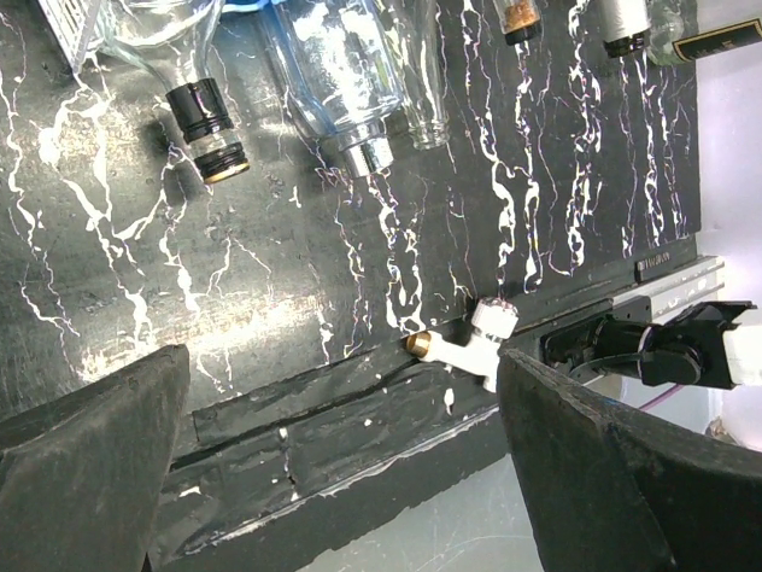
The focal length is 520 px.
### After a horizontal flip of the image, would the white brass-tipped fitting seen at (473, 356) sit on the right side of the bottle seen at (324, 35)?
No

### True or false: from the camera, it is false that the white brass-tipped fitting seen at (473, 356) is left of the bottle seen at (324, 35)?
True

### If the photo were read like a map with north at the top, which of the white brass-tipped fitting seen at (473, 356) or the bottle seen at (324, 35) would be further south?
The white brass-tipped fitting

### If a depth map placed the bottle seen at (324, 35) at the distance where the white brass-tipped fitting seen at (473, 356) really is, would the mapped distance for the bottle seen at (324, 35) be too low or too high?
Too high

